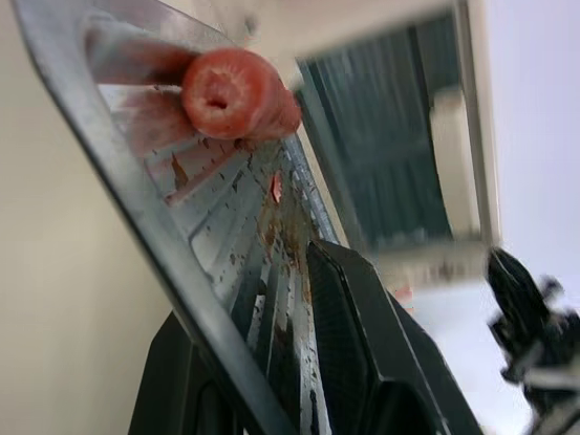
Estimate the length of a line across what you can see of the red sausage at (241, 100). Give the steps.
Actual span: about 1.6 cm
Edge pixels: (241, 49), (241, 137)
Span in the image = 137 - 49 = 88 px
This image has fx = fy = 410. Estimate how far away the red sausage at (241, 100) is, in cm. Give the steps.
Distance = focal length * actual span / span in the image = 410 * 1.6 / 88 = 7.5 cm
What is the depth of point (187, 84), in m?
0.07
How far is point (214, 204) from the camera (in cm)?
7.9
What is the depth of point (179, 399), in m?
0.06
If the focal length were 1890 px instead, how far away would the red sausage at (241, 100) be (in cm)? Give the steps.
Distance = focal length * actual span / span in the image = 1890 * 1.6 / 88 = 34.4 cm
